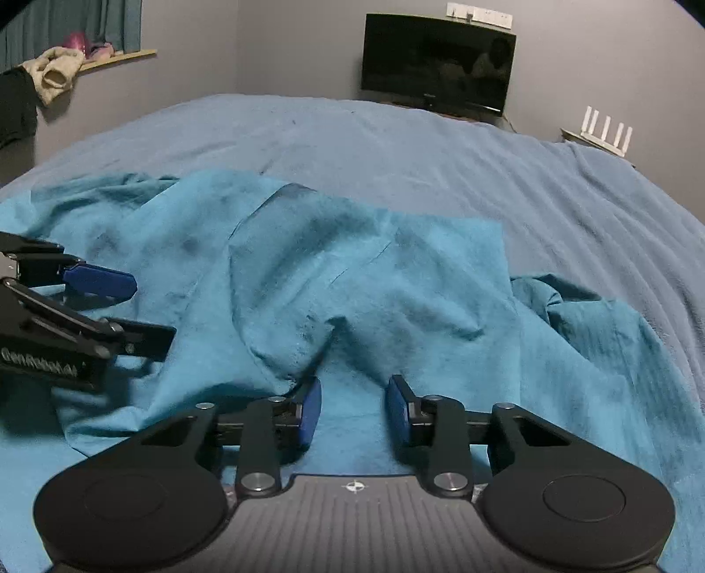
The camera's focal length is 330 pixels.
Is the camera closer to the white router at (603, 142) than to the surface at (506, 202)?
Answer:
no
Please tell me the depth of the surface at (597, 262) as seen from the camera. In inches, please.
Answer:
It's roughly 11.5 inches from the lens.
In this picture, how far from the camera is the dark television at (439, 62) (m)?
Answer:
The camera is 1.278 metres from the dark television at (439, 62).
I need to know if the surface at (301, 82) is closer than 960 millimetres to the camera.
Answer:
no
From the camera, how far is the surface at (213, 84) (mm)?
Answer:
I'd say 1698 millimetres.
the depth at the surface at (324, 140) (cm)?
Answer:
It's roughly 52.6 centimetres from the lens.
